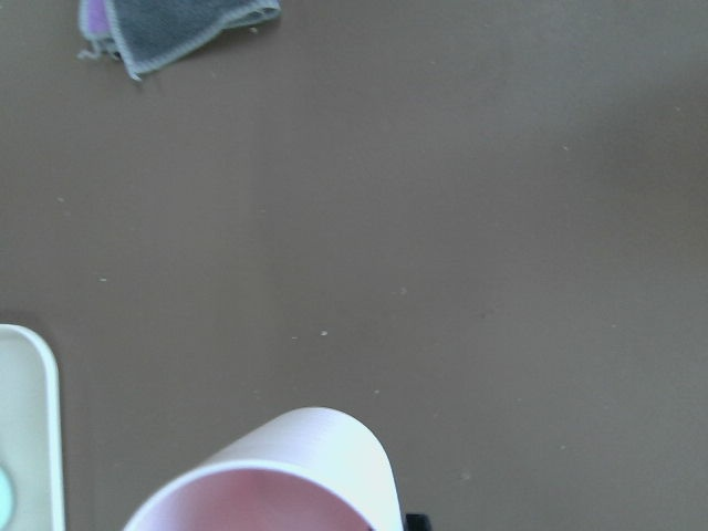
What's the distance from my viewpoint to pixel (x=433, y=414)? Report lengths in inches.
11.7 in

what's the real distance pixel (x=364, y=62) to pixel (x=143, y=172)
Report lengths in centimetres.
15.6 cm

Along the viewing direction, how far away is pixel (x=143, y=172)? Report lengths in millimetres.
328 mm

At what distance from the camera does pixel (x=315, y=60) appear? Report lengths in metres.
0.306 m

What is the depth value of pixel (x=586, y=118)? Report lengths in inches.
10.9 in

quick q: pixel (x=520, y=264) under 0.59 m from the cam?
yes

